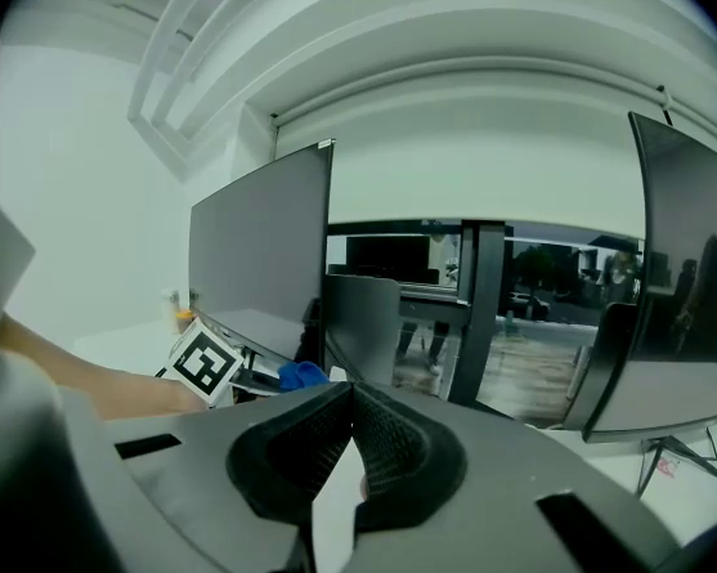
Estimate the camera's range to the spot at (291, 231).
11.6 inches.
Estimate the camera's range to the spot at (214, 150).
31.5 inches.
Estimate the camera's range to the spot at (375, 220).
24.9 inches.
Estimate the camera's range to the spot at (372, 139).
23.8 inches.
Estimate the camera's range to the spot at (286, 294).
12.2 inches.
